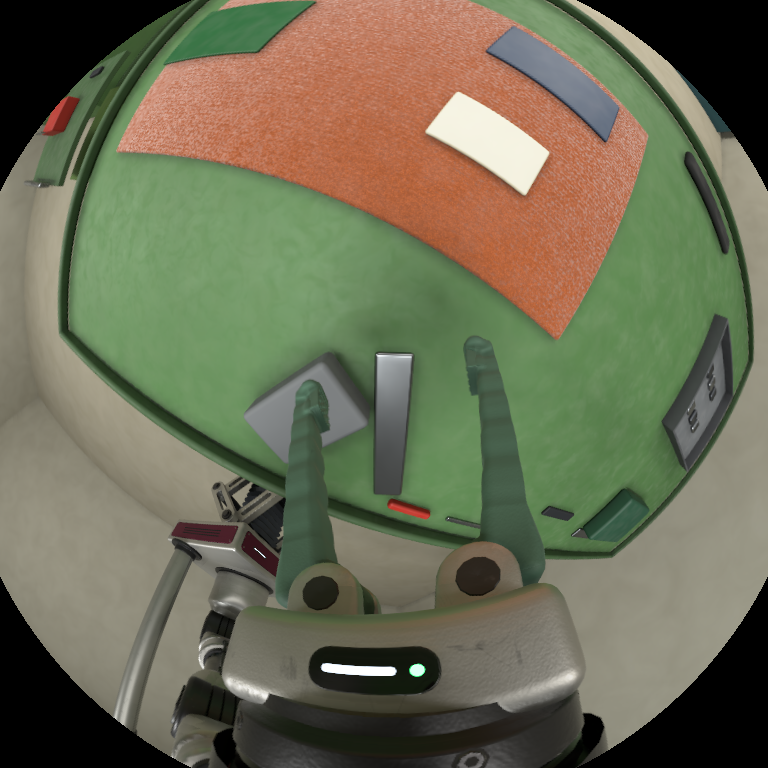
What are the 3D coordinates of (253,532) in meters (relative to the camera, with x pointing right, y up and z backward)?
(-0.293, -0.333, -0.463)

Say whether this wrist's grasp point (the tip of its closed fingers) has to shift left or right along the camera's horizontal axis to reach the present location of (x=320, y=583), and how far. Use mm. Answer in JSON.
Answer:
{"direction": "left", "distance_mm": 21}

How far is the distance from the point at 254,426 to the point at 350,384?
14.5 centimetres

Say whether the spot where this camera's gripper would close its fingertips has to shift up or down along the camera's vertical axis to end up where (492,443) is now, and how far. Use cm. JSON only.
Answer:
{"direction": "down", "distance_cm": 2.6}

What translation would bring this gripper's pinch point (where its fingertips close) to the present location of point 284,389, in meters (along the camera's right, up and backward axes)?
(-0.125, -0.014, -0.121)

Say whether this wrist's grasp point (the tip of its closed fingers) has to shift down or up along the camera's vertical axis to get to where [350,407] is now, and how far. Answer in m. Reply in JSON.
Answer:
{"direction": "down", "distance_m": 0.035}

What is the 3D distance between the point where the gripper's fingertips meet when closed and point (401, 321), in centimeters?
15.2

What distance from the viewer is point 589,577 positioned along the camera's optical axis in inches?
44.82

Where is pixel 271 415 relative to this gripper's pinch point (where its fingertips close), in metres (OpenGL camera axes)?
(-0.151, -0.048, -0.136)

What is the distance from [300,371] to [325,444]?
3.95 inches

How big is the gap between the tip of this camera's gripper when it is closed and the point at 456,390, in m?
0.198

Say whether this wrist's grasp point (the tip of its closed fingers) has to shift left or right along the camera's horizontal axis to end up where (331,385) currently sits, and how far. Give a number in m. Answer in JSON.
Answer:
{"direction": "left", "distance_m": 0.066}

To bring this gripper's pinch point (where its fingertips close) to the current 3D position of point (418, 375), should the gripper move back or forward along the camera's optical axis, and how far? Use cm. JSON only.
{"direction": "forward", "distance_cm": 16.5}

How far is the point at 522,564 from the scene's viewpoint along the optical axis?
4.0 cm

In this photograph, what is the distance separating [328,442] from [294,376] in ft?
0.314

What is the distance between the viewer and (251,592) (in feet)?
1.377

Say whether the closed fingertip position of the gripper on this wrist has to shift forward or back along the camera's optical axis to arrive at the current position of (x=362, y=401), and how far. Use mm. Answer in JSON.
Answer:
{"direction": "forward", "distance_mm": 159}

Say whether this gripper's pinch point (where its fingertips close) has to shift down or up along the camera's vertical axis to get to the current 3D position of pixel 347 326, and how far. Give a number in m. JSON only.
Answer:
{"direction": "up", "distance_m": 0.063}

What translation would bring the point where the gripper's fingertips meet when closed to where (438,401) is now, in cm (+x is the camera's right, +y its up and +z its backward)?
(7.0, -3.2, -18.1)

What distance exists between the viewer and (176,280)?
0.275m
